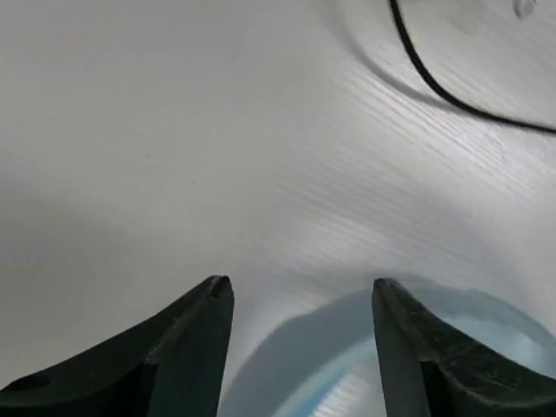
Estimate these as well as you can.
The camera is separated from the point at 137,166 by 10in.
The distance between the lens and the point at 425,24 is 11in.
The camera sees the point at 453,70 at a depth of 11in.
From the viewpoint of this photo, the point at 15,72 is 10in away.
Measured in 3D, the distance from the point at 453,70 to the point at 188,249 is 7in.
